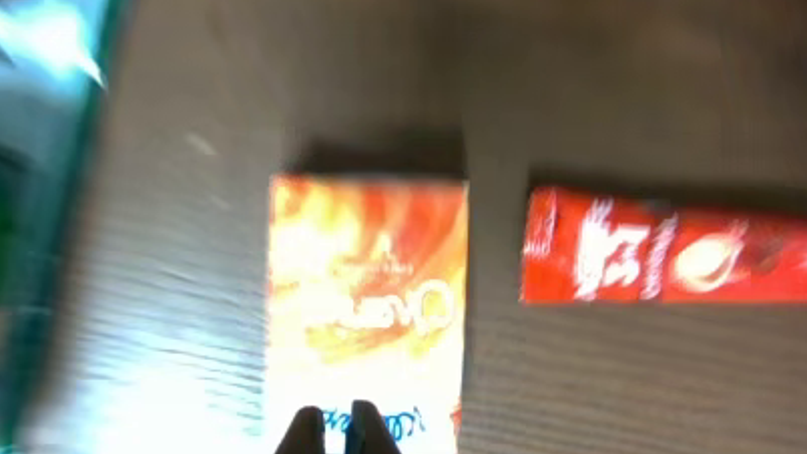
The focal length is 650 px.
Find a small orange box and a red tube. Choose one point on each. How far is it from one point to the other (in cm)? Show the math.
Small orange box: pixel (370, 300), depth ~ 17.1 cm
Red tube: pixel (737, 258), depth ~ 18.1 cm
Gap across the image ~ 10.4 cm
Depth gap = 18.1 - 17.1 = 1.0 cm
Distance = sqrt(gap across the image**2 + depth gap**2) = sqrt(10.4**2 + 1.0**2) = 10.4 cm
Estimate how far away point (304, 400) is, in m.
0.17
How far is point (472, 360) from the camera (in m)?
0.20
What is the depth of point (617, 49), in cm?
18.9
